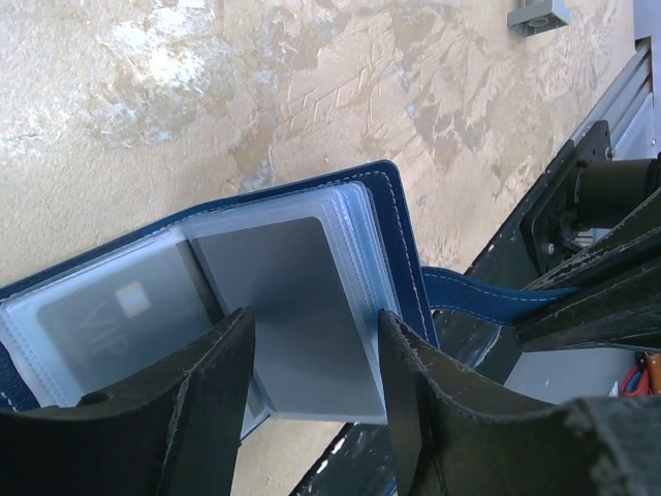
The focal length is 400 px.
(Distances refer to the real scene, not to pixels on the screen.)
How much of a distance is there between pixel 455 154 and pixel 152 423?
0.815 feet

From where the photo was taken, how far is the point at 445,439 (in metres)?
0.061

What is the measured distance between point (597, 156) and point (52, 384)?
1.566 ft

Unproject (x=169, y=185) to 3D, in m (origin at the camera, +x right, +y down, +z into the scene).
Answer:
(-0.062, -0.024, 0.148)

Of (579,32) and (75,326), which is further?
(579,32)

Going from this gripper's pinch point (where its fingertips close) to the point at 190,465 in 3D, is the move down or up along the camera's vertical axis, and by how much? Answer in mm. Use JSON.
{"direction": "down", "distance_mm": 19}

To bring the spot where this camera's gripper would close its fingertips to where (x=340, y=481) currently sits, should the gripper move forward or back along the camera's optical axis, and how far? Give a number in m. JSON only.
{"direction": "forward", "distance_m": 0.073}

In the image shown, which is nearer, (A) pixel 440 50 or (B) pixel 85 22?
(B) pixel 85 22

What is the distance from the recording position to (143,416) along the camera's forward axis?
0.197 feet

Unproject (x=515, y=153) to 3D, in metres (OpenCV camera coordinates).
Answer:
(0.144, -0.079, 0.322)

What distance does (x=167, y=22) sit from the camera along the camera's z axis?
142mm

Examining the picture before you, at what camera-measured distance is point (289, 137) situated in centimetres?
18.1

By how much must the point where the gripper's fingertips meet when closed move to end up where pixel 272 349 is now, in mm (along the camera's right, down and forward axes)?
(-17, 14, 9)

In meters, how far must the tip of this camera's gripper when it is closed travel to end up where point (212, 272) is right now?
0.042

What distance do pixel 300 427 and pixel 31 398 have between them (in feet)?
0.390

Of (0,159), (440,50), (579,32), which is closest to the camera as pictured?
(0,159)

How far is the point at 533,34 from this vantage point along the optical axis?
309 mm

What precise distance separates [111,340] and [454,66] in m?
0.245

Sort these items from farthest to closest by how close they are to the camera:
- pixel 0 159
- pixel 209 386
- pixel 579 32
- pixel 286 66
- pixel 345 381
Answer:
pixel 579 32 > pixel 286 66 > pixel 345 381 > pixel 0 159 > pixel 209 386

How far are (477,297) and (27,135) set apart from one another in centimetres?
15.0

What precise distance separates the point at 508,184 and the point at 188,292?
0.265 m

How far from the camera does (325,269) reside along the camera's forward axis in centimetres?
13.4

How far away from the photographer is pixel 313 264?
135 mm

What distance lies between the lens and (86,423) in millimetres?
47

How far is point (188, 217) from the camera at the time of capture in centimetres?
15.0

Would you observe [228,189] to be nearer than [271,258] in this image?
No

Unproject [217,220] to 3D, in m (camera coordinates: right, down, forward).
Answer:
(-0.042, -0.011, 0.142)
